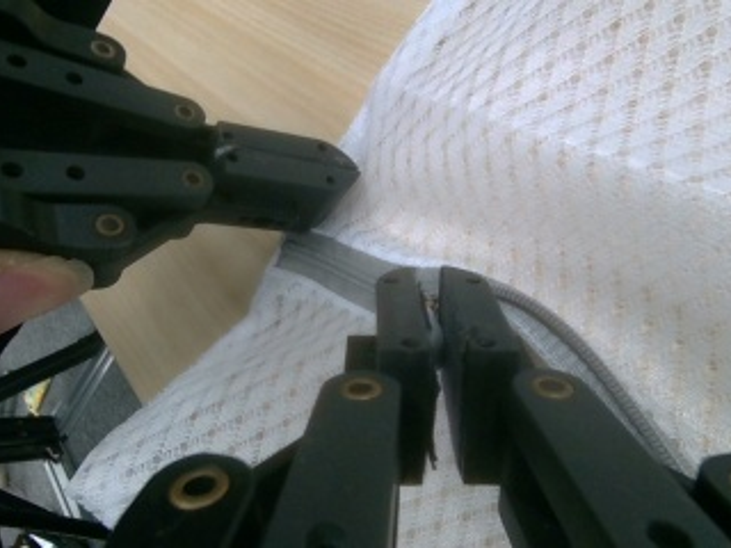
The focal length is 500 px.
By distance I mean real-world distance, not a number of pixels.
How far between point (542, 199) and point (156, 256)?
14.7 centimetres

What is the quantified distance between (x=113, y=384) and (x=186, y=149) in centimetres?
122.4

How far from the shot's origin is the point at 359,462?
5.5 cm

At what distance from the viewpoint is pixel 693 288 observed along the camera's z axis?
0.101m

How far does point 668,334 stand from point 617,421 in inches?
2.17

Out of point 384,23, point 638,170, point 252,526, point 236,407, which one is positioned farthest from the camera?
point 384,23

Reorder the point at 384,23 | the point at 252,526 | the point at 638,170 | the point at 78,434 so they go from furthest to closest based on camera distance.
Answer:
1. the point at 78,434
2. the point at 384,23
3. the point at 638,170
4. the point at 252,526

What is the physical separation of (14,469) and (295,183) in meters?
1.590

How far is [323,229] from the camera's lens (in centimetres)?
15.1

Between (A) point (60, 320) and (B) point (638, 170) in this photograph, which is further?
(A) point (60, 320)

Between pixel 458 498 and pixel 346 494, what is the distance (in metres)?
0.079

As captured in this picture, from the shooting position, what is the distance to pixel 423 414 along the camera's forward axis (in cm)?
7.5

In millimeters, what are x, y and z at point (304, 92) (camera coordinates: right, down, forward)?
(-21, -64, 176)

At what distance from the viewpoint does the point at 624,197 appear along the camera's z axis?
11.2 cm

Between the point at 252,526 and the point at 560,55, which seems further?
the point at 560,55

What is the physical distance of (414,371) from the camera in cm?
7.3

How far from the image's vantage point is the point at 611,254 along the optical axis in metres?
0.111

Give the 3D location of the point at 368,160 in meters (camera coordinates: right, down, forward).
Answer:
(0.001, -0.034, 0.150)

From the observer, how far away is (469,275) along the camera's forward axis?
9.3 centimetres

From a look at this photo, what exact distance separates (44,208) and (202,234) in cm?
9.3

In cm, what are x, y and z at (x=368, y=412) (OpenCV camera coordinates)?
(0.0, 1.8, 6.3)

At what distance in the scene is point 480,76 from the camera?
0.452 feet
